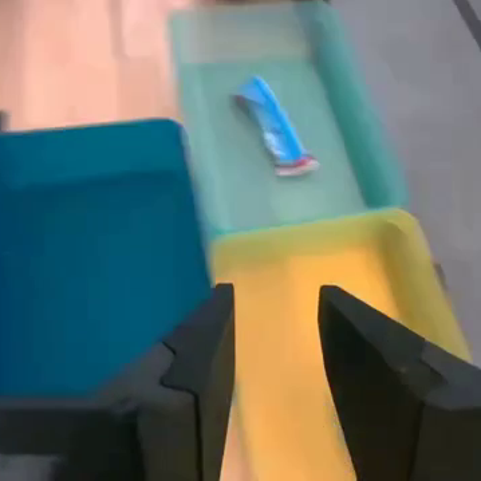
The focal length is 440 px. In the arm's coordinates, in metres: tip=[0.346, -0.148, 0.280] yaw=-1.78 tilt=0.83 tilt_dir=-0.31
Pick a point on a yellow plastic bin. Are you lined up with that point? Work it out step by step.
Yellow plastic bin: pixel (363, 253)
Going straight down, the gripper lands at: (209, 410)
Offset right in the image ~ 0.148 m
Offset up in the image ~ 0.146 m
Image right, in the arm's axes = (cos(yaw), sin(yaw)) = (cos(-1.78), sin(-1.78)) = (-0.208, -0.978)
Image up, in the arm's axes = (-sin(yaw), cos(yaw)) = (0.978, -0.208)
Move = offset right * image right + offset up * image up = 0.148 * (-0.208, -0.978) + 0.146 * (0.978, -0.208) = (0.112, -0.175) m
Target = tip + move = (0.346, -0.148) + (0.112, -0.175) = (0.458, -0.323) m
Distance to move = sqrt(0.112**2 + (-0.175)**2) = 0.208 m
Lined up (within 0.02 m)? 0.208 >= 0.02, so no
